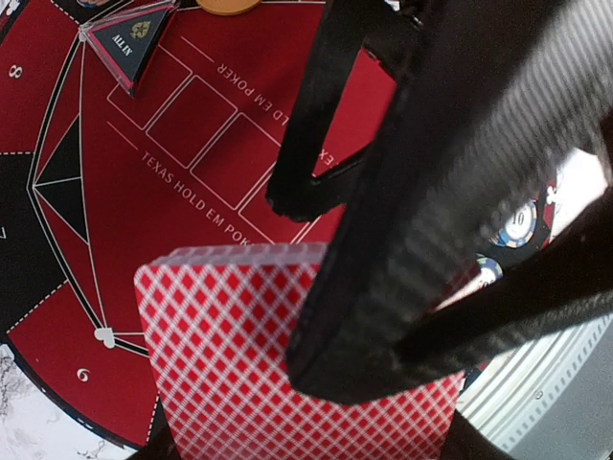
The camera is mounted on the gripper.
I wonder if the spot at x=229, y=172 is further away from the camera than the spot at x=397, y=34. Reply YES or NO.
YES
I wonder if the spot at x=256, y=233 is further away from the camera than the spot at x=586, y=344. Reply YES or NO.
NO
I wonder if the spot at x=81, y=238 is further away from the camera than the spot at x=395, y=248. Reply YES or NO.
YES
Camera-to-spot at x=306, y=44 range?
173 millimeters
